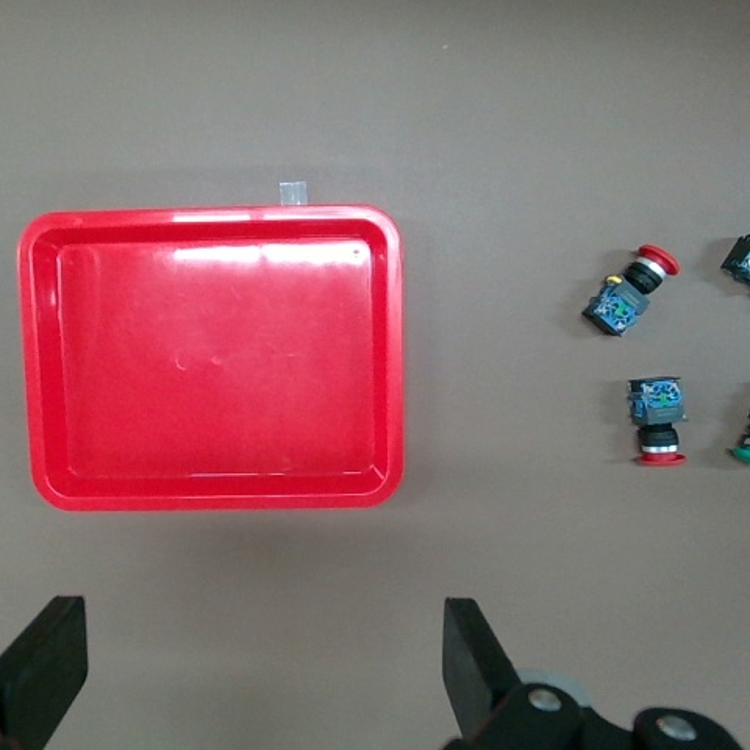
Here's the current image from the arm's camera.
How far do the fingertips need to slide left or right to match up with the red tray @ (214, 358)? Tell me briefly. Looks like 7.3 cm to the left.
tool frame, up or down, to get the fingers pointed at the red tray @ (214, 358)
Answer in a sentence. The gripper should go up.
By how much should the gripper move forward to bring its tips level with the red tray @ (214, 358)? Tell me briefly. 39.6 cm forward.
